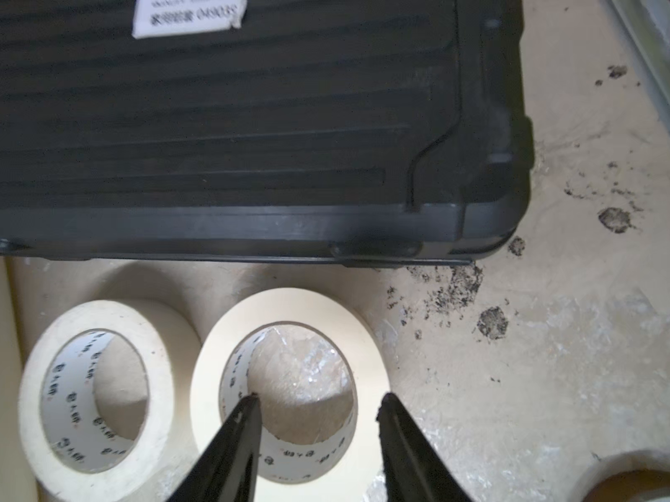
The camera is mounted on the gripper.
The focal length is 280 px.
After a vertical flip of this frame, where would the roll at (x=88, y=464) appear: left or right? left
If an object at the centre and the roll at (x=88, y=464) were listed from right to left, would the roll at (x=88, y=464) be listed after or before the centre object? after
